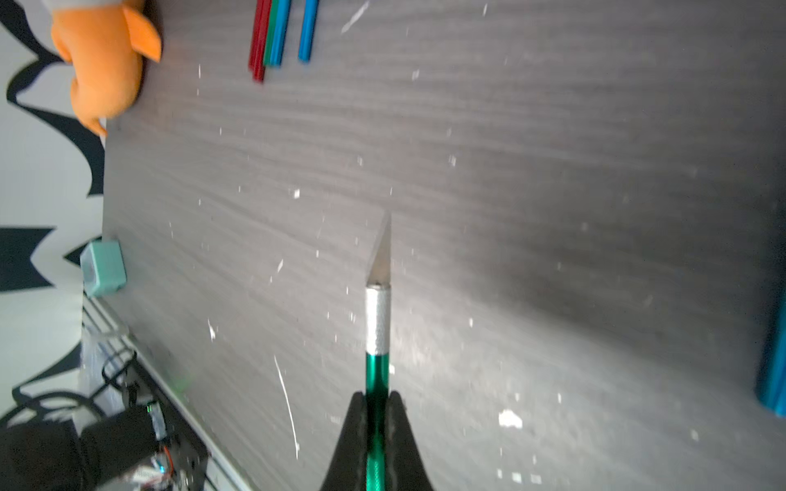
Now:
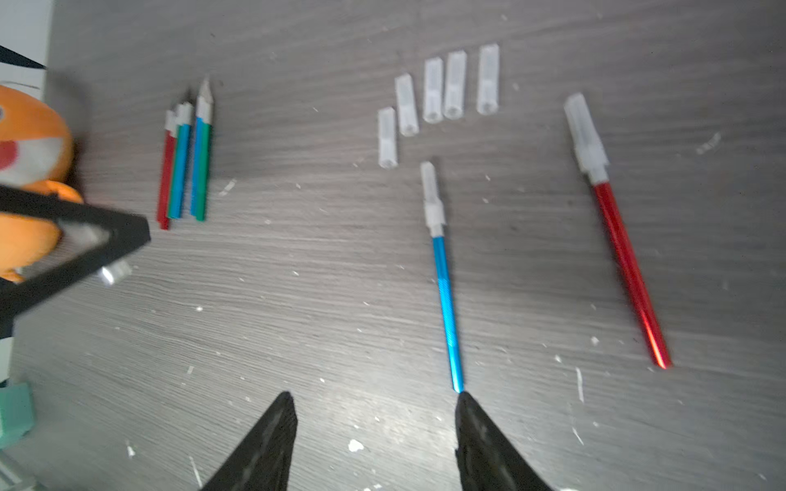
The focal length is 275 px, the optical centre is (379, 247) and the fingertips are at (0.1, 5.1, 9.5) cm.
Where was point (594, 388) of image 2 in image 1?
out of view
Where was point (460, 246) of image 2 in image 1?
out of view
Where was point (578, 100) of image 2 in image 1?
out of view
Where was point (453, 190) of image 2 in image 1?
out of view
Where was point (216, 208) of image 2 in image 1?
[333, 51]
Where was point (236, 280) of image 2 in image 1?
[353, 162]
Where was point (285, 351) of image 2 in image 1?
[413, 270]
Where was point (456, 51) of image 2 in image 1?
out of view
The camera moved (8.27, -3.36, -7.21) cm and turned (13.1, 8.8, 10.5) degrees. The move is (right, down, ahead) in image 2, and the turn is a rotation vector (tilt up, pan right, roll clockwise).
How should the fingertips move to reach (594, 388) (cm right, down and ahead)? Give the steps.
In image 1: out of view, so can't triangulate
Depth by eye ~ 15.4 cm
Right of the camera ~ 12.1 cm
Down from the camera ~ 7.4 cm
From the fingertips = (right, down, depth) - fingertips = (12.1, 7.4, 15.4) - (0.1, 5.1, 9.5) = (12.0, 2.3, 5.9) cm
Between the fingers? no
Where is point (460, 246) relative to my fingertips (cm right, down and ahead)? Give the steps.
In image 1: out of view, so can't triangulate
Depth by eye ~ 18.6 cm
Right of the camera = (x - centre x) * depth / focal length = (460 - 379) * 18.6 / 275 = 5.5 cm
Down from the camera = (y - centre y) * depth / focal length = (246 - 247) * 18.6 / 275 = -0.1 cm
From the fingertips = (right, down, depth) - fingertips = (5.5, -0.1, 18.6) - (0.1, 5.1, 9.5) = (5.4, -5.2, 9.1) cm
Between the fingers? no
